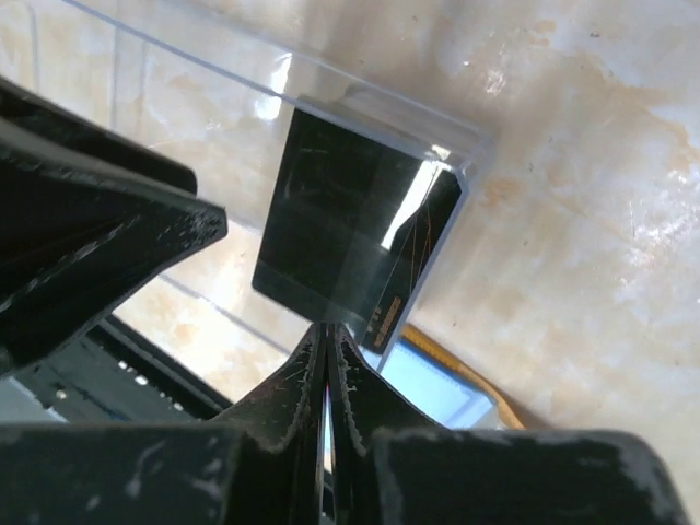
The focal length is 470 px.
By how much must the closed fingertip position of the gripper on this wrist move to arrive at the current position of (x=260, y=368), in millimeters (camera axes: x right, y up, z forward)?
(-48, -43, 139)

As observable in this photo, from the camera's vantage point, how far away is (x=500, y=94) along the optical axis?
175mm

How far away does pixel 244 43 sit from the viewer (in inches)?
8.14

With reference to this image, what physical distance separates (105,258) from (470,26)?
14.7cm

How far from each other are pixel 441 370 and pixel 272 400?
15.6 cm

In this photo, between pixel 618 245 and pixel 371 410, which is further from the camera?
pixel 618 245

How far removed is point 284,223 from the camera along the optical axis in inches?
7.23

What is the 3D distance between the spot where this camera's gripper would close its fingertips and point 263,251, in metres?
0.060

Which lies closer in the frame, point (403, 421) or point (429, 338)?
point (403, 421)

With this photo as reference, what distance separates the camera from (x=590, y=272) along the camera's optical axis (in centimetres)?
18.7

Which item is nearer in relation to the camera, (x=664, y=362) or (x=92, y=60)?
(x=664, y=362)

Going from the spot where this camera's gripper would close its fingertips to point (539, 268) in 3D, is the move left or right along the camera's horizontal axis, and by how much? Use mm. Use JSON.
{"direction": "right", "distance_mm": 84}

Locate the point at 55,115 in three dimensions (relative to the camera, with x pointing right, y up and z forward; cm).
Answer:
(-8.7, 4.4, 13.7)

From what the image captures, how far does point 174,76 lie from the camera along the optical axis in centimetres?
22.8

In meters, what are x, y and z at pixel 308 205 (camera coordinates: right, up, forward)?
(-0.015, 0.021, 0.175)

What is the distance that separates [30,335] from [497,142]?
16.9cm

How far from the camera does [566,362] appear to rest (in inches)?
8.11

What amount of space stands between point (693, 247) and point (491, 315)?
0.078 metres

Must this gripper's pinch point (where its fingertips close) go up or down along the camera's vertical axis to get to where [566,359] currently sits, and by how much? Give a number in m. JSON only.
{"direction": "down", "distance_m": 0.020}

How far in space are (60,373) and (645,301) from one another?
41.2 centimetres

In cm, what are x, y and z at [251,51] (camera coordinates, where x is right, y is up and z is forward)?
(-4.4, 9.3, 20.7)

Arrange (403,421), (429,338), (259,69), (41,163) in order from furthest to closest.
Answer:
(429,338)
(259,69)
(41,163)
(403,421)

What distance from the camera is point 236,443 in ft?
0.112

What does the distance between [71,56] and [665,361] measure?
32.0cm

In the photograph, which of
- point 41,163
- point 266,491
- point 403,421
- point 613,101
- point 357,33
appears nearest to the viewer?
point 266,491

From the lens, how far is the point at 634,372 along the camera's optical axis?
7.70 inches

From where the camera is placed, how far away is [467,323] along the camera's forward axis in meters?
0.218
